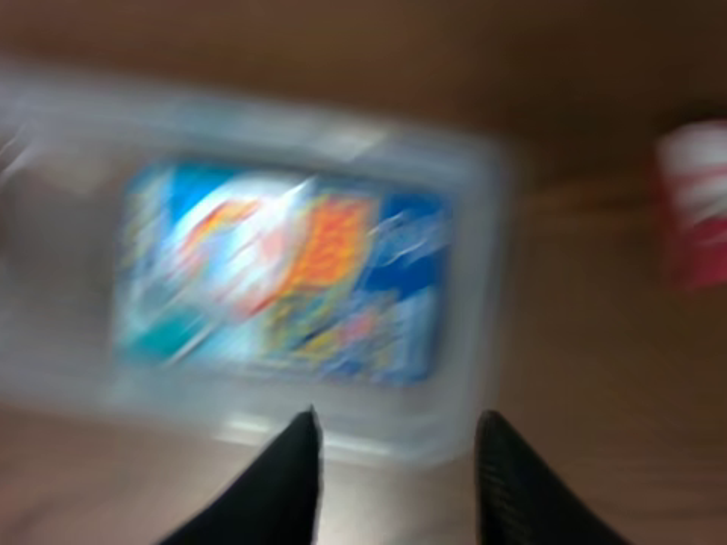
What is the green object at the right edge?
It's red and white, not green.
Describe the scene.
A blurry view looks down on a brown surface holding a pale, see-through container with a colourful, mostly blue and orange packet inside. A red and white object is partly visible at the right edge. Two dark gripper fingers reach in from the bottom.
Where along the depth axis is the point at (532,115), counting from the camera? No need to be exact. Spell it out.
Twenty-nine centimetres.
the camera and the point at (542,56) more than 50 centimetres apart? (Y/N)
N.
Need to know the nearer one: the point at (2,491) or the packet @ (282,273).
The packet @ (282,273).
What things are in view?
Clear container, colourful packet, red and white object, gripper fingers, brown surface
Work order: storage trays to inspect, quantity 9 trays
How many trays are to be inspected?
The work order lists 9 trays to inspect.
